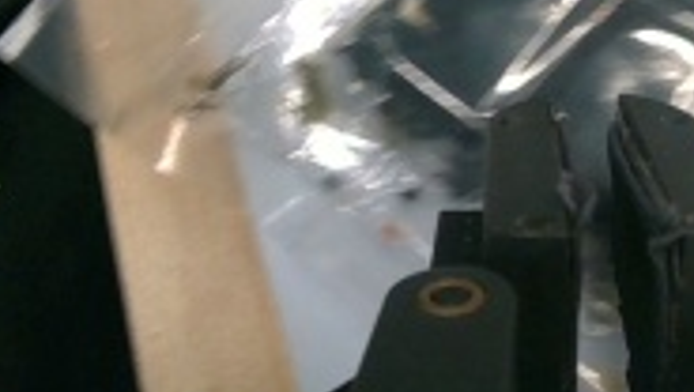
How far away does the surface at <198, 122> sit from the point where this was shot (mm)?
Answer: 161 mm.
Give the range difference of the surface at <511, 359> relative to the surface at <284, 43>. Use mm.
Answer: -96 mm.
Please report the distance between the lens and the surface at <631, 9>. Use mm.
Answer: 123 mm.
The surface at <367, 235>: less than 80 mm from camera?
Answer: Nope.
